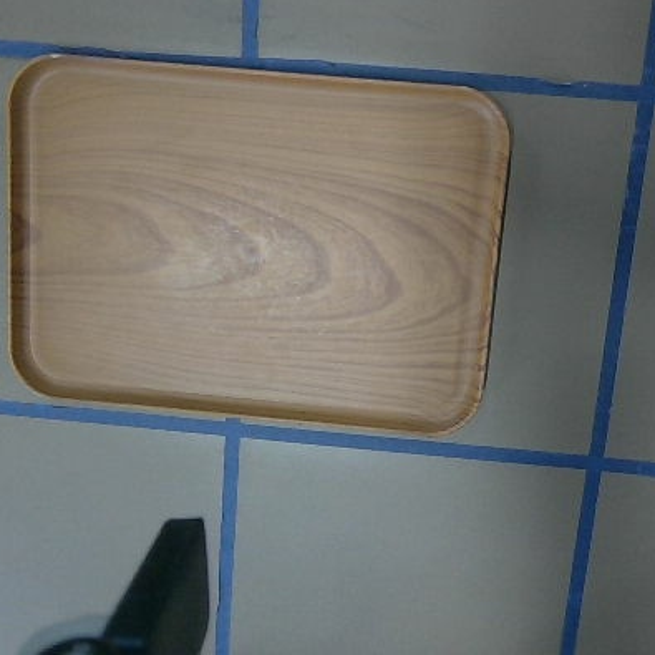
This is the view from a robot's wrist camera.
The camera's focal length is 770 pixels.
the tray at (262, 244) real width:
30.7 centimeters
